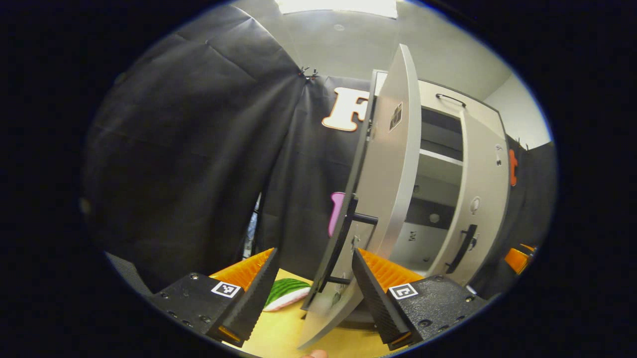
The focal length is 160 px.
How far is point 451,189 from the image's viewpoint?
52.4 cm

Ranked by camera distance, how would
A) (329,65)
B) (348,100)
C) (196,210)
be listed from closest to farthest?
(196,210) → (348,100) → (329,65)

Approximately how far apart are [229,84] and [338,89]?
0.623 metres

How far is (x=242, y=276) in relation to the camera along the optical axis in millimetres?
79

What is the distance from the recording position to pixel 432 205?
21.32 inches

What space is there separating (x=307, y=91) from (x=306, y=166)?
1.814 feet

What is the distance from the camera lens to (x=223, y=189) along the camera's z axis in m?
0.481

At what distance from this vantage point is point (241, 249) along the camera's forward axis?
0.663 m

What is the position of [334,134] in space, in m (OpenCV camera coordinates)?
(0.081, -0.270, 0.759)

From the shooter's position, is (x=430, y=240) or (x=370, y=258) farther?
(x=430, y=240)

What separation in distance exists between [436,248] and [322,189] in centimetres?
64.6

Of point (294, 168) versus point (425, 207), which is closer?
point (425, 207)

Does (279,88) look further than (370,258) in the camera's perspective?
Yes

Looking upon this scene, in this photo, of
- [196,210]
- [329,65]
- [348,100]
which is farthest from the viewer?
[329,65]

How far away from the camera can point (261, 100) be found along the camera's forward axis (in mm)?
544

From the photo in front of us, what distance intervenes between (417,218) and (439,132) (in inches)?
16.13

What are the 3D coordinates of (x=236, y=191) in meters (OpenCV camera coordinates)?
(-0.314, 0.042, 0.557)

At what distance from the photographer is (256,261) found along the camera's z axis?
10.5cm

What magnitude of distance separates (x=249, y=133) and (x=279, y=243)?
63.2cm

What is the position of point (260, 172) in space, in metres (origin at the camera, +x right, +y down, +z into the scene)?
(-0.256, -0.044, 0.670)

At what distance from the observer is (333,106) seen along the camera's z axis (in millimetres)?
767

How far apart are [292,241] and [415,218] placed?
0.597 meters

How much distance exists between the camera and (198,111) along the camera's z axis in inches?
12.29
